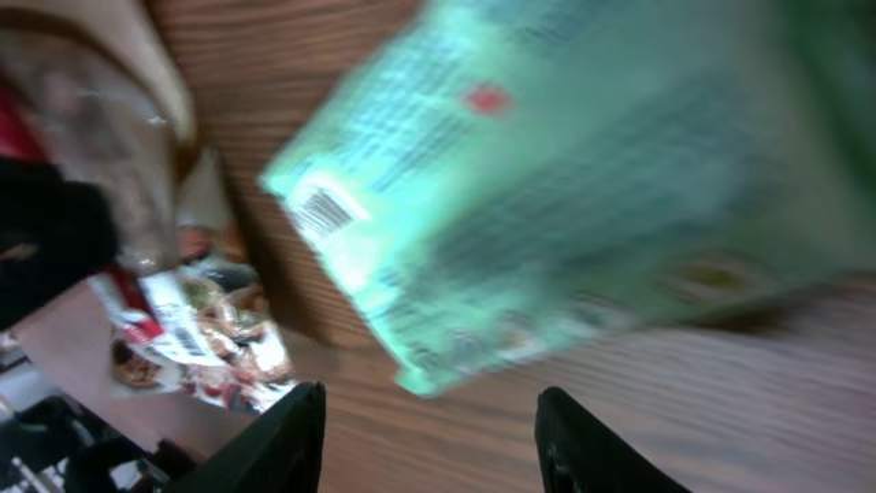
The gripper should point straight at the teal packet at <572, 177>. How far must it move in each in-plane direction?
right: 2.2 cm / up: 5.1 cm
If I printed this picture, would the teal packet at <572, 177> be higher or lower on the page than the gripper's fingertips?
higher
